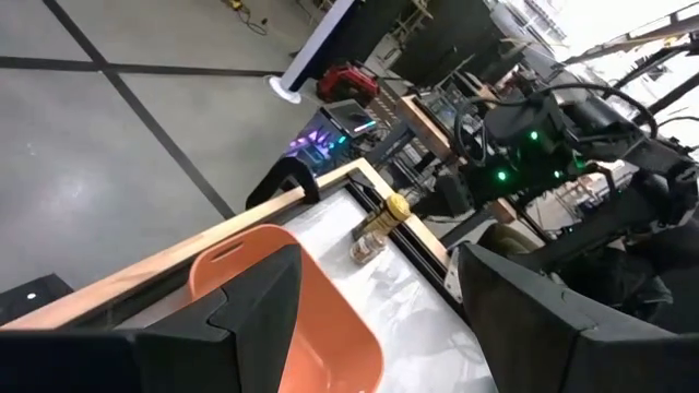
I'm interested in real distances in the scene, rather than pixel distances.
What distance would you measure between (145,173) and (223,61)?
134.8 centimetres

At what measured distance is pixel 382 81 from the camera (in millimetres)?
3565

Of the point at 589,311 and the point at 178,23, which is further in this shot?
the point at 178,23

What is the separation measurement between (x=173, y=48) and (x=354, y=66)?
1.553 m

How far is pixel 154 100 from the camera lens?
1796mm

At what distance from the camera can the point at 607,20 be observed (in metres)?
3.531

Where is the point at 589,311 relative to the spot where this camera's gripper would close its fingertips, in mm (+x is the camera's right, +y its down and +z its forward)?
(34, 2, -45)

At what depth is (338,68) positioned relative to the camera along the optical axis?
309.4 cm

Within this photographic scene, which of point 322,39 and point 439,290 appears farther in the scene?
point 322,39

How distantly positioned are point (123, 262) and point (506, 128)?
1.273 meters

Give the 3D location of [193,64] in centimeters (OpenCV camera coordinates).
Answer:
(-100.7, -86.0, 224.0)

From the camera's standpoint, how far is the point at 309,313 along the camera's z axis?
421mm

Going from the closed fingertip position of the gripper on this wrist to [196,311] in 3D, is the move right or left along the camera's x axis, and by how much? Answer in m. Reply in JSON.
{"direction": "left", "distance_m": 0.038}

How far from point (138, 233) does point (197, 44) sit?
5.509 ft

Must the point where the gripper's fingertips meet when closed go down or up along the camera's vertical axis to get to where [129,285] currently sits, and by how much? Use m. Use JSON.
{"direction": "down", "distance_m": 0.061}

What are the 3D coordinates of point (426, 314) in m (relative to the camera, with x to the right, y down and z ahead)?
(0.135, 0.209, 0.640)

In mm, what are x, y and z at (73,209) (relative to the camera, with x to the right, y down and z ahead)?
(-951, 31, 1197)

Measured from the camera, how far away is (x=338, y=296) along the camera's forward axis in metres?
0.404

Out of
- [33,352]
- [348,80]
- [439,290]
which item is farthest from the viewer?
[348,80]

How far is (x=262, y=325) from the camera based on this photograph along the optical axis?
7.0cm

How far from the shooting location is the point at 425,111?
1.779 metres

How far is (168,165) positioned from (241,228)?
1.326 meters

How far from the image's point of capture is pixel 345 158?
1903 millimetres

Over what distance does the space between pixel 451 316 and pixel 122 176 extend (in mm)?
1355

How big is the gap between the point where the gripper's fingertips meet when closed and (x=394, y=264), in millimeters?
583

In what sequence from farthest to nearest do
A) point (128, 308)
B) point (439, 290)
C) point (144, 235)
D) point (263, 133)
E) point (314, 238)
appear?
point (263, 133) > point (144, 235) > point (439, 290) > point (314, 238) > point (128, 308)
